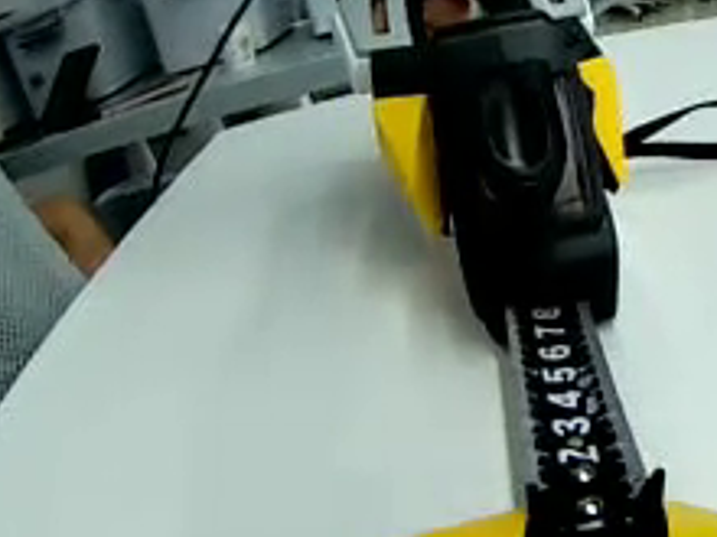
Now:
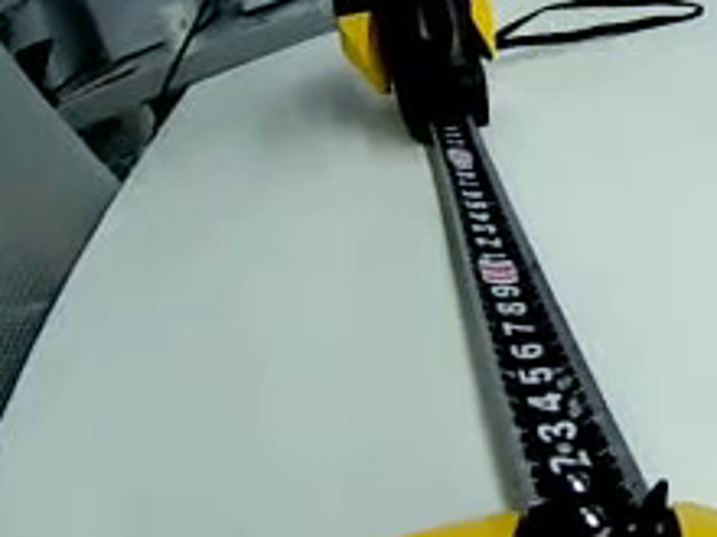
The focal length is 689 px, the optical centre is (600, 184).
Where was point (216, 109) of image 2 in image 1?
[231, 180]
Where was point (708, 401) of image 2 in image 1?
out of view
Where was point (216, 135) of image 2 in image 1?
[215, 229]
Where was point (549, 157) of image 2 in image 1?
out of view
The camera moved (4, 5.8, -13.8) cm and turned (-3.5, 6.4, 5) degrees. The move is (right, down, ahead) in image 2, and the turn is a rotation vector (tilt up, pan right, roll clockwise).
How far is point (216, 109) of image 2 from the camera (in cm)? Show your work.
Match in image 1: (231, 180)
Lens distortion: too large to triangulate
Estimated depth ≈ 49.2 cm
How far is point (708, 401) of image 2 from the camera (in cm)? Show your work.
Match in image 1: out of view, so can't triangulate
Estimated depth ≈ 15.5 cm
